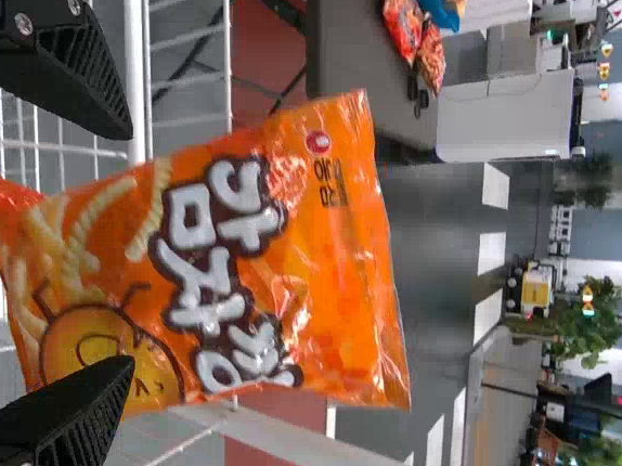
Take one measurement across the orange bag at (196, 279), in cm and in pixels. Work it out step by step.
True size: about 20.8 cm
Edges: (7, 310), (390, 249)
Size in pixels = sqrt((390 - 7)^2 + (310 - 249)^2) = 388 px
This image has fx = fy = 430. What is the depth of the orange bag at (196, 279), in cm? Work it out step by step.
Depth = focal length * true size / size in pixels = 430 * 20.8 / 388 = 23.1 cm
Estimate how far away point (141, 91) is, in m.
0.322
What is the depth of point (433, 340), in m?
4.120
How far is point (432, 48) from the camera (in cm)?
120.5
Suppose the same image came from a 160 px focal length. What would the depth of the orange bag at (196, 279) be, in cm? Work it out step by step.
Depth = focal length * true size / size in pixels = 160 * 20.8 / 388 = 8.6 cm
